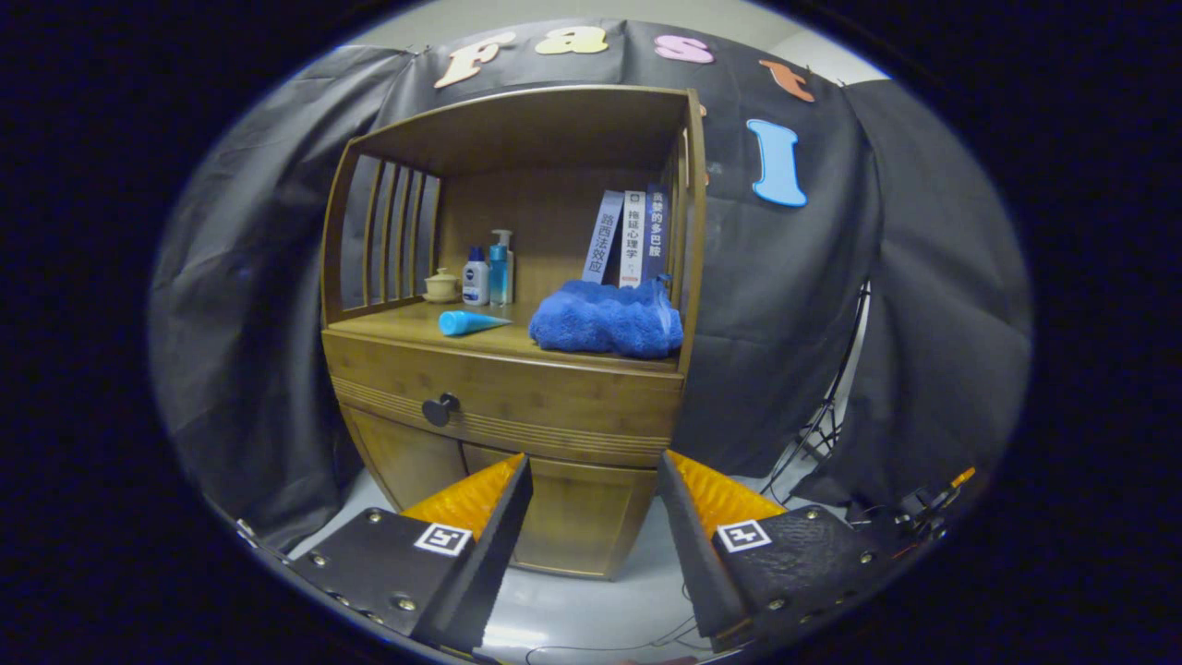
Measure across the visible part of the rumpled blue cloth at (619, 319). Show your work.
Physical size ≈ 16.1 cm
Endpoints: (530, 324), (680, 316)
Apparent size = sqrt((680 - 530)^2 + (324 - 316)^2) = 150 px
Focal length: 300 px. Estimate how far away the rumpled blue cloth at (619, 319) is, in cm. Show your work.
Depth = focal length * physical size / apparent size = 300 * 16.1 / 150 = 32.2 cm
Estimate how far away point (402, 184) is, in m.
0.47
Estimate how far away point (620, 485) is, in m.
0.36
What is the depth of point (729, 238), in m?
0.62
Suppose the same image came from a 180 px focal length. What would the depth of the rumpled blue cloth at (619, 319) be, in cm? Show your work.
Depth = focal length * physical size / apparent size = 180 * 16.1 / 150 = 19.3 cm
